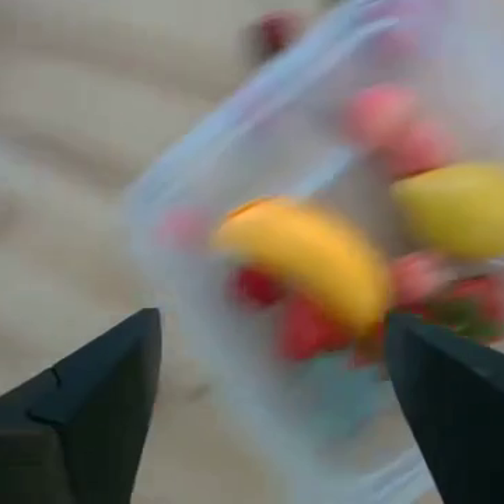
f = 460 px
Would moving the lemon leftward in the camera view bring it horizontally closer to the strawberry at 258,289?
Yes.

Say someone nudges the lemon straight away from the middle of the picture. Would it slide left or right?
Right.

